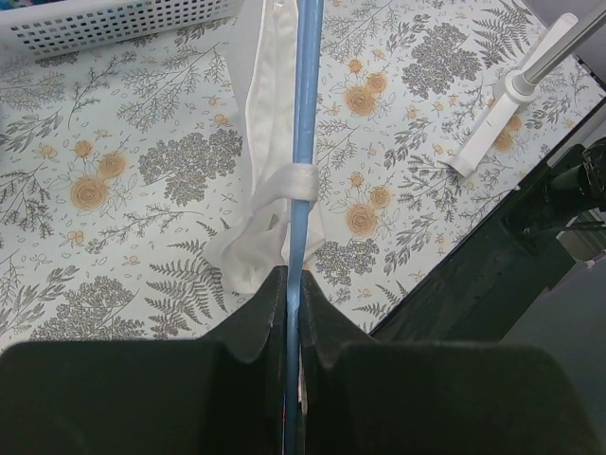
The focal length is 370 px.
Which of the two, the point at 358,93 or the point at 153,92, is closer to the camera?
the point at 153,92

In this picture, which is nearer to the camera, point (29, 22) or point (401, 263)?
point (29, 22)

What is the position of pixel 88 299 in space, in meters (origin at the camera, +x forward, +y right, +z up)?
(0.399, -0.224, -0.074)

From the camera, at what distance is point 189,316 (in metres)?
0.414

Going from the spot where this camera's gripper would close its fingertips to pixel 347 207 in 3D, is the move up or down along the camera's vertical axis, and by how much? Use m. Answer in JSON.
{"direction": "up", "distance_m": 0.049}

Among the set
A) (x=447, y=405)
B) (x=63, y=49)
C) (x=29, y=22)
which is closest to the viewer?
(x=447, y=405)

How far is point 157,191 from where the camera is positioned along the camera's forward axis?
1.438 ft

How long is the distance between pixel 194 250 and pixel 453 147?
15.09 inches

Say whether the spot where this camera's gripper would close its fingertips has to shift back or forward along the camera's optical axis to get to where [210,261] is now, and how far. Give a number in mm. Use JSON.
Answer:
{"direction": "forward", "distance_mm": 259}

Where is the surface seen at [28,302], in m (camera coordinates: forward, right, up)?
(0.388, -0.282, -0.076)

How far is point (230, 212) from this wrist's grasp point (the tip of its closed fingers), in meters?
0.312

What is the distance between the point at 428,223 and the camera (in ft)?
1.619

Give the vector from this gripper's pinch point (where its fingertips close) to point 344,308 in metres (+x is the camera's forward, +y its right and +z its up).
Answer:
(0.298, 0.060, -0.075)

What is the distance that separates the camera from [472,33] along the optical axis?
0.585m

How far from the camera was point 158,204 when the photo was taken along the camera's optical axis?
0.435 m

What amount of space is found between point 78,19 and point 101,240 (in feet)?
0.777

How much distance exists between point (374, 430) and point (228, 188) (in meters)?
0.441

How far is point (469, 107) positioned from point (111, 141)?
49.8cm

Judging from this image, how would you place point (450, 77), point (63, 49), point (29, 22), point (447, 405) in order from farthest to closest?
point (450, 77) > point (63, 49) > point (29, 22) > point (447, 405)

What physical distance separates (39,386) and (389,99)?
55.8 cm

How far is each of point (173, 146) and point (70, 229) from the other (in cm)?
15.1

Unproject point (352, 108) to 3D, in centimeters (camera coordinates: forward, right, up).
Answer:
(51.3, 7.9, 16.9)

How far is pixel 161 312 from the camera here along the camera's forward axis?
40.9 centimetres

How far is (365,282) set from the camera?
0.459 metres

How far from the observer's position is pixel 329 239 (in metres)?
0.463

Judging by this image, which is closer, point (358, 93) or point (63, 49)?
point (63, 49)

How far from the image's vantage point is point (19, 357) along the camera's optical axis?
3.2 centimetres
